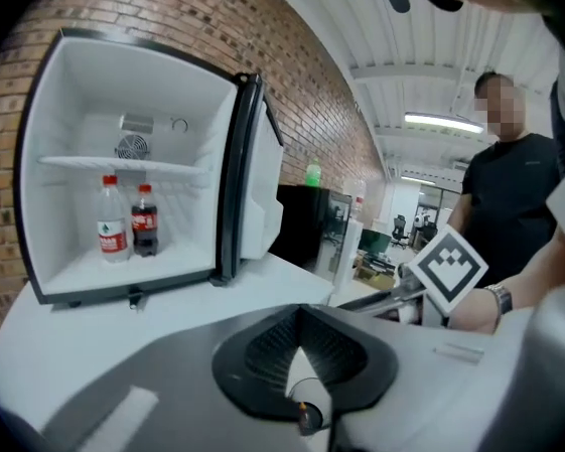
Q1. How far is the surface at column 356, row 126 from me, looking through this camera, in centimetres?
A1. about 173.3 centimetres

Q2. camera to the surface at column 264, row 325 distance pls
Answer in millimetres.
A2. about 75 millimetres

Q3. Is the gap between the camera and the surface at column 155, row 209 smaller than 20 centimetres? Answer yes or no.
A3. no

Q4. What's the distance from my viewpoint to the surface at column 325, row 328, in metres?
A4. about 0.075 metres

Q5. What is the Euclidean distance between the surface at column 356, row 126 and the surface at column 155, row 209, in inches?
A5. about 92.1 inches

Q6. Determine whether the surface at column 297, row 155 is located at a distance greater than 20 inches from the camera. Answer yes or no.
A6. yes

